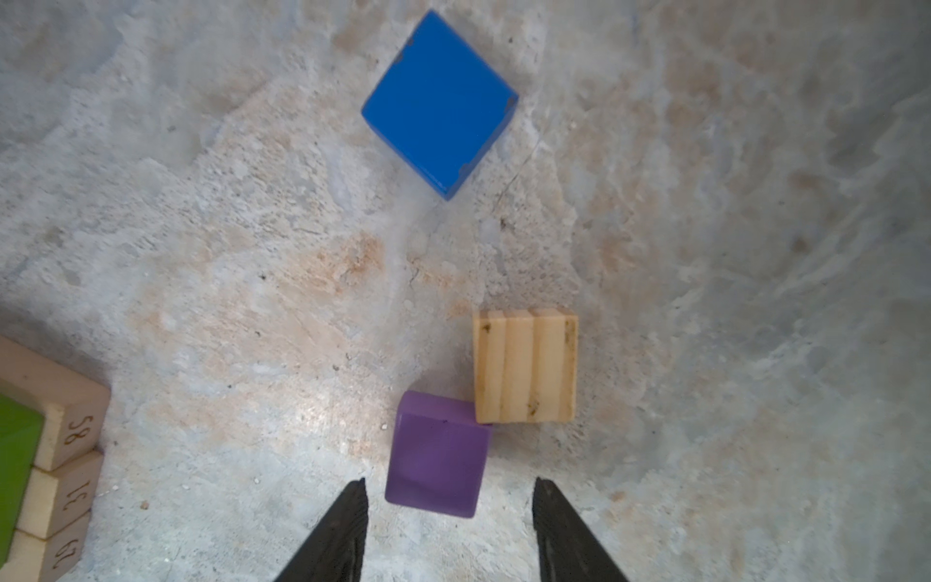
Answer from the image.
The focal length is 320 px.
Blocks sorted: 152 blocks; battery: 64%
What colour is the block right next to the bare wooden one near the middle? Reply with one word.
Purple
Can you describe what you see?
Several coloured and bare wooden blocks lie on a mottled grey and brown stone-like surface, with two dark gripper fingertips at the bottom edge.
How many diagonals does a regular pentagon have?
A regular pentagon has five diagonals.
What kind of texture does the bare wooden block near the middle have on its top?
Parallel ridges and grooves
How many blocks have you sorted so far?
152 blocks
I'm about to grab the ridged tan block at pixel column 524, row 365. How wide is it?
2.9 centimeters
